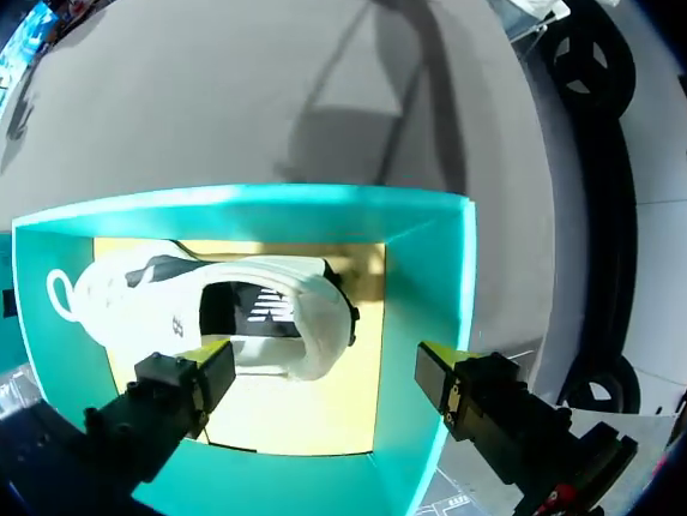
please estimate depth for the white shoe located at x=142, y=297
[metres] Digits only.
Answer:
0.133
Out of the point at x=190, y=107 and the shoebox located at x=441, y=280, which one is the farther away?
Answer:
point at x=190, y=107
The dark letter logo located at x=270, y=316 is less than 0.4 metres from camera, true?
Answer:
Yes.
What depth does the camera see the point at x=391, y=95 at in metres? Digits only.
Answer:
0.244
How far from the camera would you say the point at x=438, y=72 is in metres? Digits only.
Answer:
0.250
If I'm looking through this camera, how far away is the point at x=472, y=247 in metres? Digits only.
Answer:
0.114
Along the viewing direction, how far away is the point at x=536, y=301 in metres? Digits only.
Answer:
0.285
